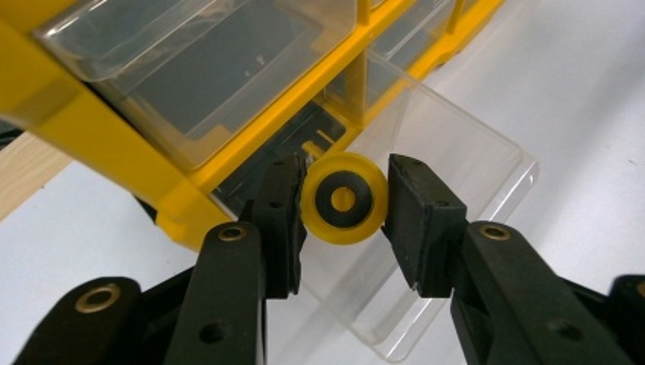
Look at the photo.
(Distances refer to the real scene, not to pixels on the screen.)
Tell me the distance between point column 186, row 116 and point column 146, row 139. approx. 16 mm
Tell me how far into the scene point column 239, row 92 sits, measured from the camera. approx. 138 mm
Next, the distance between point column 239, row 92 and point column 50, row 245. approx. 249 mm
